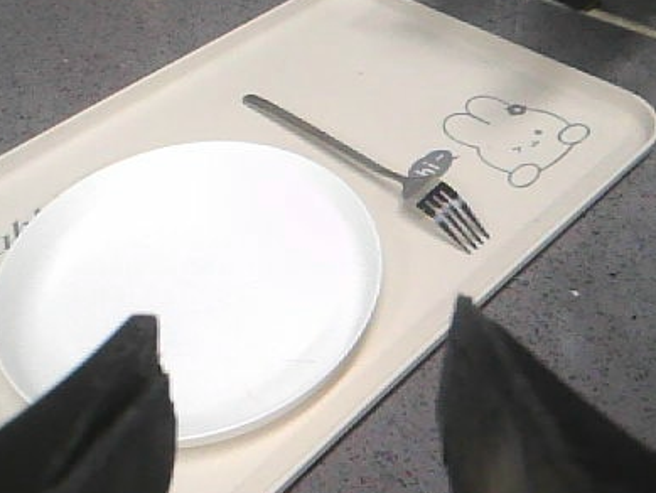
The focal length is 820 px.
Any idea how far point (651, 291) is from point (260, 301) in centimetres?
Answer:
18.1 cm
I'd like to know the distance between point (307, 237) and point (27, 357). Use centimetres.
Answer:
14.1 cm
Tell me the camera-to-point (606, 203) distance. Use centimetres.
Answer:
42.8 cm
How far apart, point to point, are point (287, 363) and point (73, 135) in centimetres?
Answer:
21.8 cm
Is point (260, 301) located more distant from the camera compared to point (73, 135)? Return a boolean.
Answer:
False
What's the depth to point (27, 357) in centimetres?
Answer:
37.2 cm
